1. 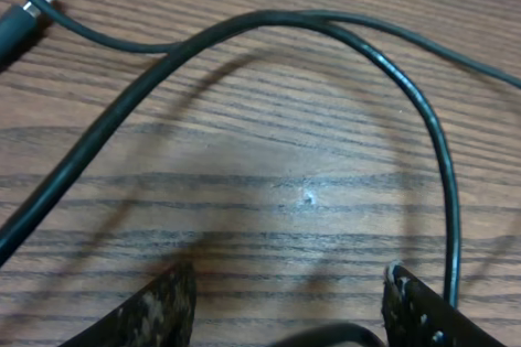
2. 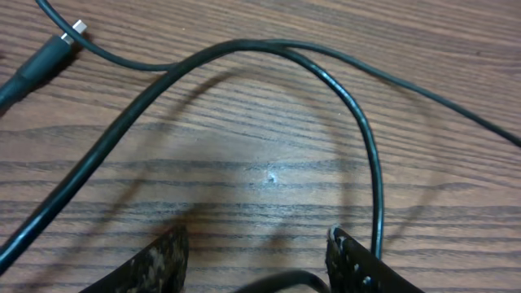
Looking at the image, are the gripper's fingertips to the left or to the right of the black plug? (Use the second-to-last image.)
right
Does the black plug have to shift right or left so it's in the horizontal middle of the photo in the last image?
right
